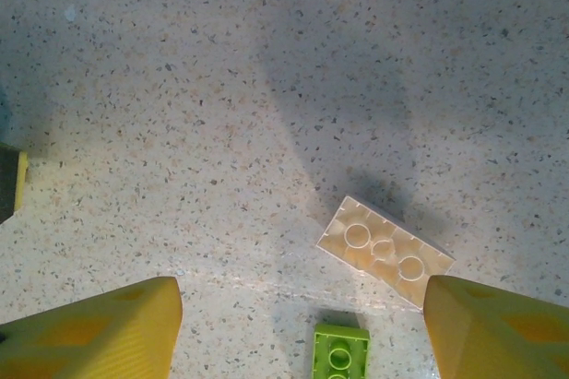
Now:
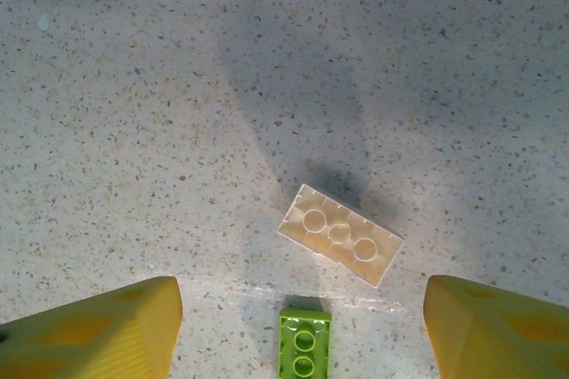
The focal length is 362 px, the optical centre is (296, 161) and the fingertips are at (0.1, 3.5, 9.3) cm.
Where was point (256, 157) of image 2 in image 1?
[294, 163]
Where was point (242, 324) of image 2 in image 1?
[272, 336]
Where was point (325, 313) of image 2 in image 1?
[362, 330]
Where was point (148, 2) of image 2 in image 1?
out of view
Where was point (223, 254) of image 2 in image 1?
[255, 263]
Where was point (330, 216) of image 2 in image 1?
[374, 230]
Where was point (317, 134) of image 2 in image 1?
[360, 140]
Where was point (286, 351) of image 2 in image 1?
[320, 367]
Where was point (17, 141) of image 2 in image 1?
[42, 138]
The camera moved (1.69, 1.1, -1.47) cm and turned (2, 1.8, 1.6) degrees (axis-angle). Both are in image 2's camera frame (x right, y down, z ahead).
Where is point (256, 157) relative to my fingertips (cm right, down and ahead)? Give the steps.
Same point in image 1: (294, 163)
Lens distortion: small
Without the rotation = (294, 163) rotated by (-2, -1.8, -1.6) degrees = (283, 176)
Disparity in x = 283 − 256 = 27 px
Pixels from centre = 283 − 296 = -13 px
Depth = (focal length × move right − pixels from centre × move ahead) ÷ disparity = (362 × 1.69 − (-13) × (-1.47)) ÷ 27 = (611.78 − 19.11) ÷ 27 = 592.67 ÷ 27 = 22.0 cm
Right of the camera = (x − centre x) × depth ÷ focal length = (256 − 296) × 22.0 ÷ 362 = -2.4 cm
Down from the camera = (y − centre y) × depth ÷ focal length = (157 − 161) × 22.0 ÷ 362 = -0.2 cm
Offset = (right, down, depth) − fingertips = (-2.4, -0.2, 22.0) − (0.1, 3.5, 9.3) = (-2.5, -3.7, 12.7) cm
Between the fingers? no
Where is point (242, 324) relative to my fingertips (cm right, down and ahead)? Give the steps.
Same point in image 1: (272, 336)
Lens distortion: small
Without the rotation = (272, 336) rotated by (-2, -1.8, -1.6) degrees = (265, 353)
Disparity in y = 353 − 324 = 29 px
Pixels from centre = 353 − 161 = 192 px
Depth = (focal length × move down − pixels from centre × move ahead) ÷ disparity = (362 × 1.1 − 192 × (-1.47)) ÷ 29 = (398.2 − (-282.24)) ÷ 29 = 680.44 ÷ 29 = 23.5 cm
Right of the camera = (x − centre x) × depth ÷ focal length = (242 − 296) × 23.5 ÷ 362 = -3.5 cm
Down from the camera = (y − centre y) × depth ÷ focal length = (324 − 161) × 23.5 ÷ 362 = 10.6 cm
Offset = (right, down, depth) − fingertips = (-3.5, 10.6, 23.5) − (0.1, 3.5, 9.3) = (-3.6, 7.1, 14.2) cm
Between the fingers? no
